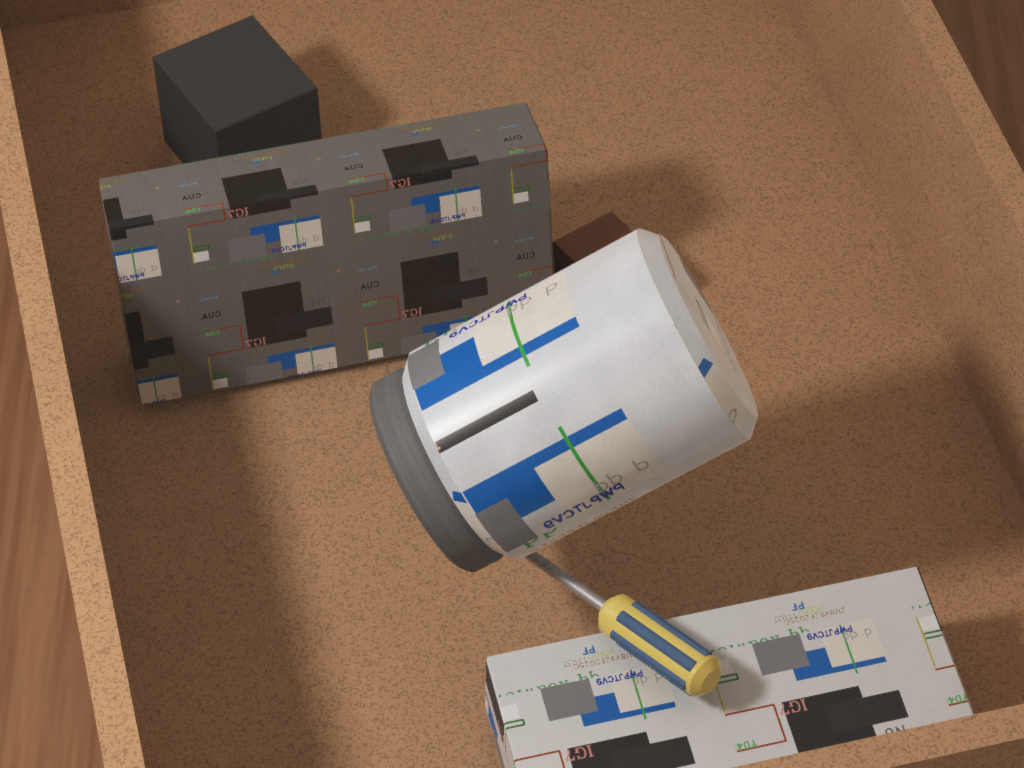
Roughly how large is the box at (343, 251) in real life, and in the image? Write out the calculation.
Real size ≈ 18.4 cm
Endpoints: (118, 292), (550, 214)
Size in pixels = √((550 - 118)² + (292 - 214)²) = 439 px
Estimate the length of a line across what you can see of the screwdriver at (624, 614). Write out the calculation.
Real size ≈ 1.6 cm
Endpoints: (609, 636), (634, 601)
Size in pixels = √((634 - 609)² + (636 - 601)²) = 43 px
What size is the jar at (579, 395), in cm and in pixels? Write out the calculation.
Real size ≈ 13.6 cm
Endpoints: (402, 491), (717, 321)
Size in pixels = √((717 - 402)² + (491 - 321)²) = 358 px
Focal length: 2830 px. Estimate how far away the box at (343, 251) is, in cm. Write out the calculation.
Distance from the camera = focal length · real size / size in pixels = 2830 · 18.4 / 439 = 118.6 cm
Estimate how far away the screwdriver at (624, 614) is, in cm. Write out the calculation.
Distance from the camera = focal length · real size / size in pixels = 2830 · 1.6 / 43 = 105.3 cm
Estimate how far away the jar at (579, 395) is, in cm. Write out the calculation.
Distance from the camera = focal length · real size / size in pixels = 2830 · 13.6 / 358 = 107.5 cm
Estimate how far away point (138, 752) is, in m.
0.95
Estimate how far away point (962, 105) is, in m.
1.16
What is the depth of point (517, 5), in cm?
138.6
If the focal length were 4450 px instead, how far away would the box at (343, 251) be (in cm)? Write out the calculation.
Distance from the camera = focal length · real size / size in pixels = 4450 · 18.4 / 439 = 186.5 cm
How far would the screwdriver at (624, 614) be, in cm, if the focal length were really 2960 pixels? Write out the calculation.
Distance from the camera = focal length · real size / size in pixels = 2960 · 1.6 / 43 = 110.1 cm
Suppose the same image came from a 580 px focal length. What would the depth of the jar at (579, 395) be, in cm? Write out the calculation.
Distance from the camera = focal length · real size / size in pixels = 580 · 13.6 / 358 = 22.0 cm
